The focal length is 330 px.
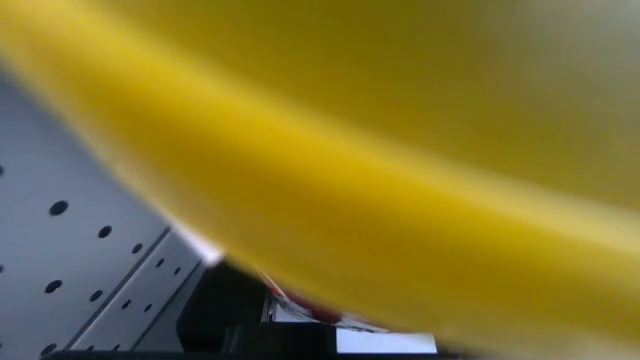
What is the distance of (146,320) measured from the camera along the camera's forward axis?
187 millimetres

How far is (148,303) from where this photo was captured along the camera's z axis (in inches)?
7.16
